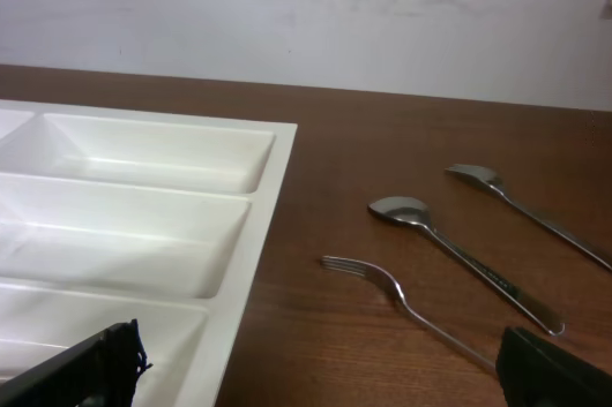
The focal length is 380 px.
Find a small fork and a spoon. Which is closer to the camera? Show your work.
Small fork: at (374, 274), depth ~ 30.4 cm
Spoon: at (397, 209), depth ~ 35.6 cm
Comparison: 30.4 < 35.6
Closer to the camera: small fork
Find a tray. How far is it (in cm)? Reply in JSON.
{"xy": [113, 201], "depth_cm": 30.8}
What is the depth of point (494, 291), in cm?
29.7
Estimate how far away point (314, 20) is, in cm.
53.2
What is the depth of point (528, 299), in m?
0.290
